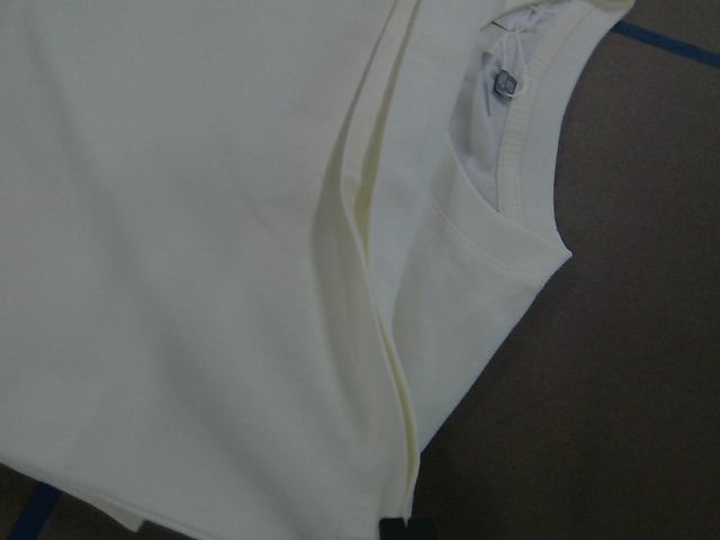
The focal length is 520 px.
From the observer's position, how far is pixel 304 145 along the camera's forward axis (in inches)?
9.58

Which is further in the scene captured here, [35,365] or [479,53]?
[479,53]

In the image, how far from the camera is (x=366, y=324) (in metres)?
0.21

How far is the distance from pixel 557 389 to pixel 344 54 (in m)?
0.19

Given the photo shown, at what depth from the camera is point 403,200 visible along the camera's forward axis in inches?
9.44

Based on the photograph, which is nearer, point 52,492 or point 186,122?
point 52,492

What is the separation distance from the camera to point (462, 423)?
213 mm

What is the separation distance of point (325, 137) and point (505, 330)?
0.396 ft

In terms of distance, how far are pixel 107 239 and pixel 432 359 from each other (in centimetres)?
14.7

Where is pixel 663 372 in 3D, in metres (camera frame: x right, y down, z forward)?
(0.133, 0.046, 0.228)

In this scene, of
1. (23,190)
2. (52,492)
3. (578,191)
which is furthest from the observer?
(578,191)

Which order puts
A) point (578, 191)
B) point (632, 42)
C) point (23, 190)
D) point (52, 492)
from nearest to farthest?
point (52, 492), point (23, 190), point (578, 191), point (632, 42)

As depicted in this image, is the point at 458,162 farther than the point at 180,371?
Yes

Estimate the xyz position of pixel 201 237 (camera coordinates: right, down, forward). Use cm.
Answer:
(-6.9, -1.3, 22.5)

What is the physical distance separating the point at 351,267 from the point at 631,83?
190 mm

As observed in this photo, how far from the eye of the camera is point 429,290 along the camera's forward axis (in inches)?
8.97

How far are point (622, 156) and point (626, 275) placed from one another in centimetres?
6.5

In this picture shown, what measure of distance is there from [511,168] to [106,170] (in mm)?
188

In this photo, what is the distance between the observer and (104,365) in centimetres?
20.6

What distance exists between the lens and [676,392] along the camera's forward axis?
0.23 meters

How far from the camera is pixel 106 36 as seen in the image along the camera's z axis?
0.26 meters

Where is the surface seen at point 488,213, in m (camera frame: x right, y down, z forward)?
(0.060, -0.026, 0.243)

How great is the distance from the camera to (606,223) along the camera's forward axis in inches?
9.89
